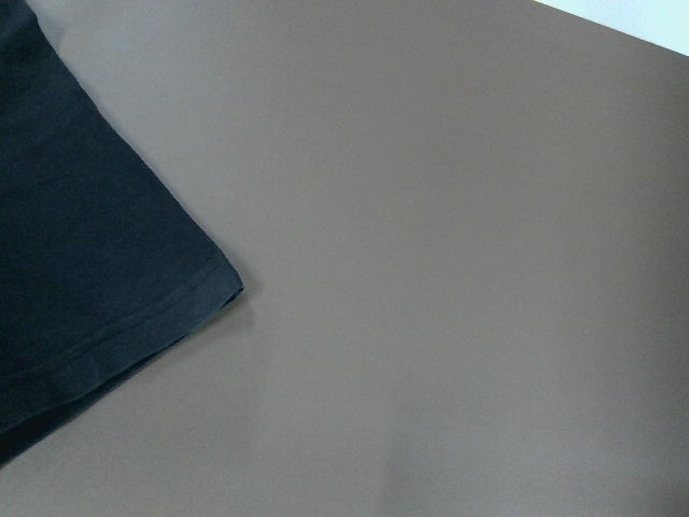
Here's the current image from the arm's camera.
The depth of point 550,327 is 0.300 m.
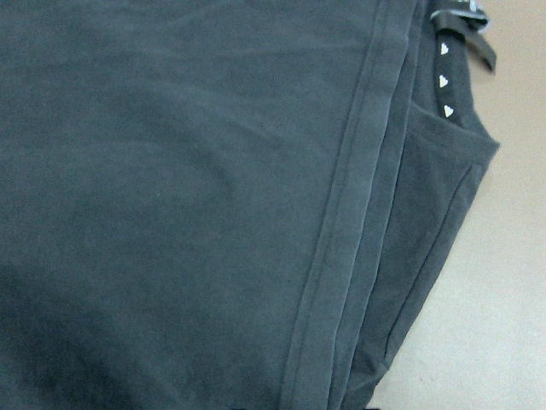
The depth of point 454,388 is 0.209 m.
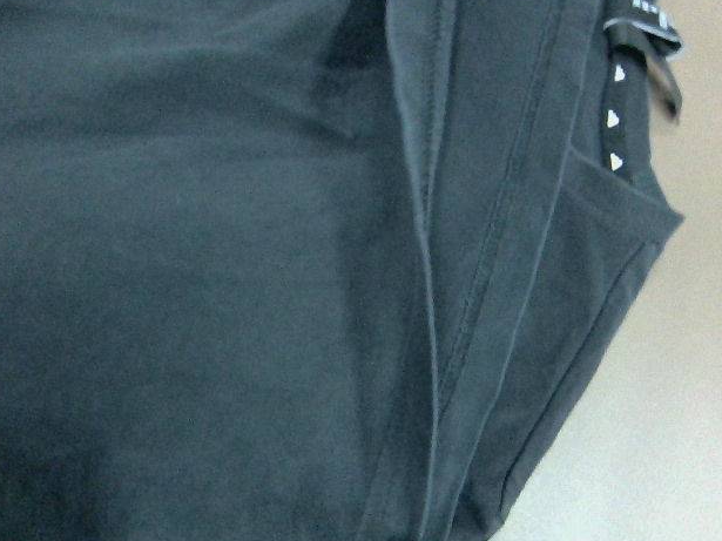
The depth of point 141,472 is 0.153 m.
